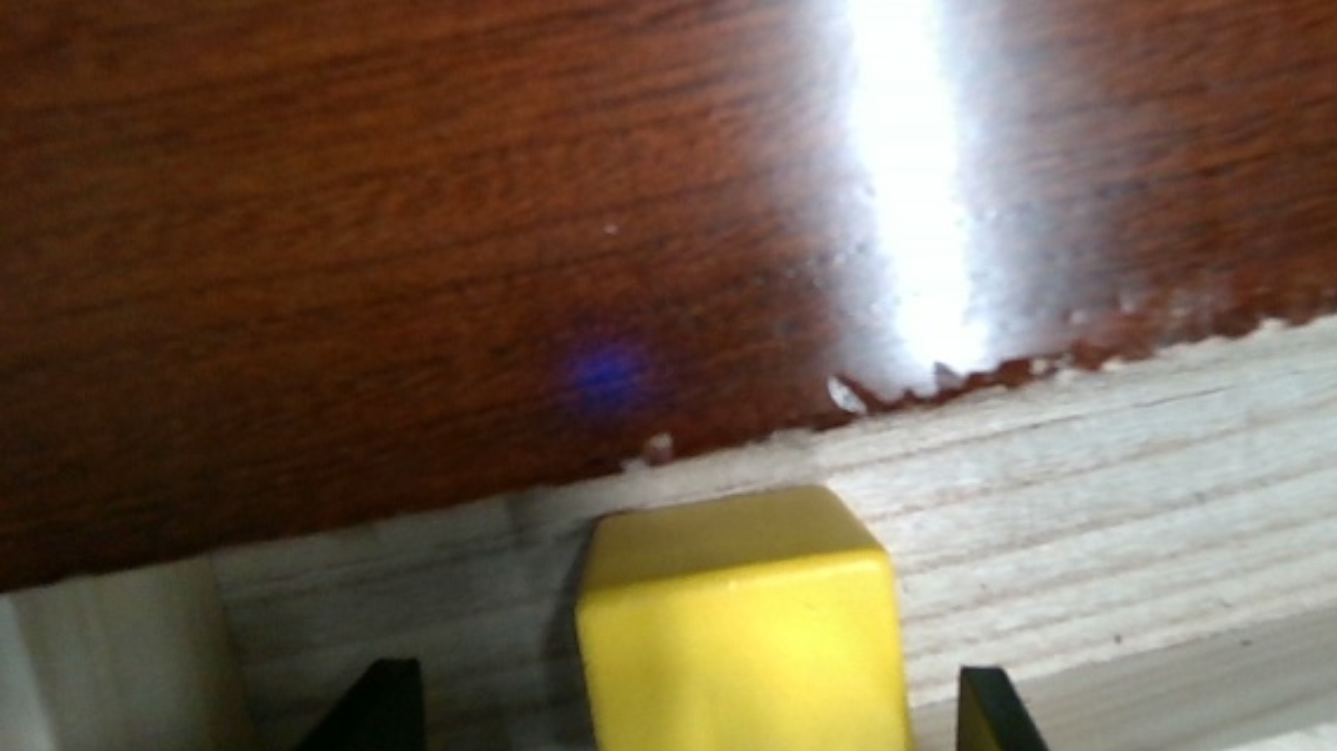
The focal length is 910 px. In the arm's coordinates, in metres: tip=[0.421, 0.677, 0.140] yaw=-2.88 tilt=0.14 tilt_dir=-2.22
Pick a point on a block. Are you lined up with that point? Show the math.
Block: at (747, 679)
Where the gripper would land: (699, 688)
Gap right in the image: about 0.006 m
Gap up in the image: about 0.011 m
Image right, in the arm's axes = (cos(yaw), sin(yaw)) = (cos(-2.88), sin(-2.88)) = (-0.966, -0.259)
Image up, in the arm's axes = (-sin(yaw), cos(yaw)) = (0.259, -0.966)
Move = gap right * image right + gap up * image up = 0.006 * (-0.966, -0.259) + 0.011 * (0.259, -0.966) = (-0.003, -0.012) m
New position = tip + move = (0.421, 0.677) + (-0.003, -0.012) = (0.418, 0.665) m
Length of the move = sqrt((-0.003)^2 + (-0.012)^2) = 0.012 m
Lined up (within 0.02 m)? 0.012 < 0.02, so yes
